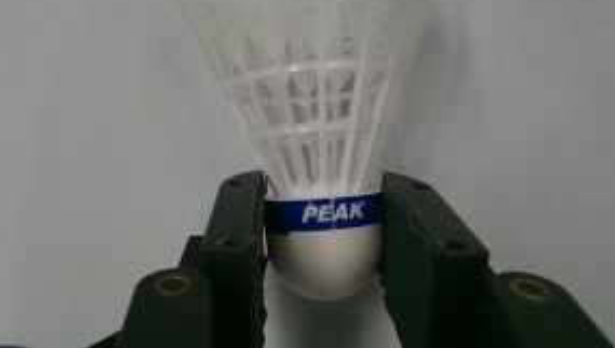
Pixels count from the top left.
[request] Give me the depth of point <585, 83>. (Unit: mm)
[reply] 128mm
[request] Please tell me whether point <203, 217> or the white shuttlecock at <320, 78> is farther from the camera.
[reply] point <203, 217>
[request] Next, the distance between point <137, 46> and the white shuttlecock at <320, 78>. (Unit: mm)
[reply] 80mm
[request] In this picture, how far from the camera is point <67, 104>, in mm?
[reply] 126mm
[request] Less than 200mm between the lens and point <266, 122>?
[reply] yes
[request] How far does the camera sit from point <395, 24>, in mm?
[reply] 73mm
